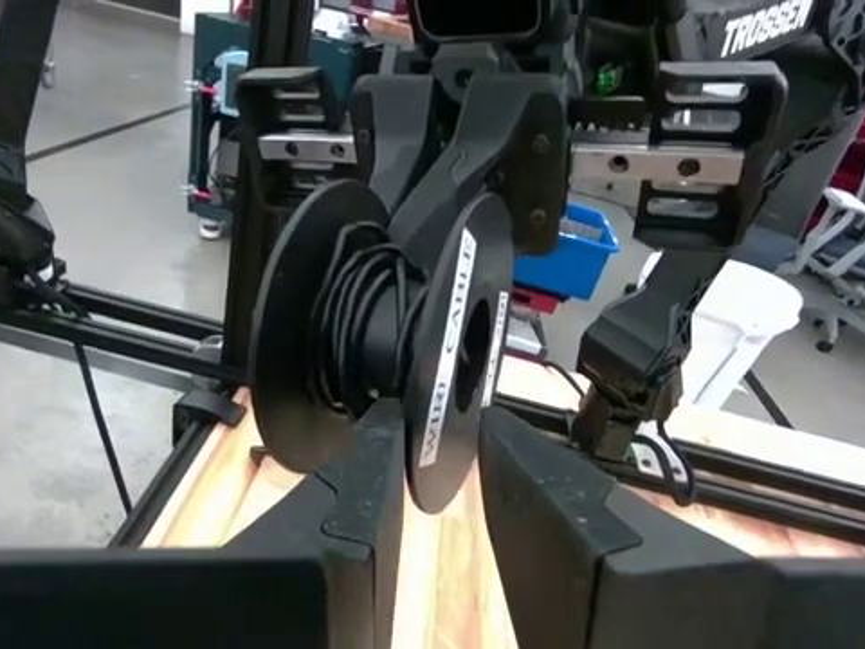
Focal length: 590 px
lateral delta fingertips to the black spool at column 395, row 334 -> 9 mm left
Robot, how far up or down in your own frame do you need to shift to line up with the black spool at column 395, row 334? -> 10 mm up
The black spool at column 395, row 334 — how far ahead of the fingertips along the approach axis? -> 22 mm
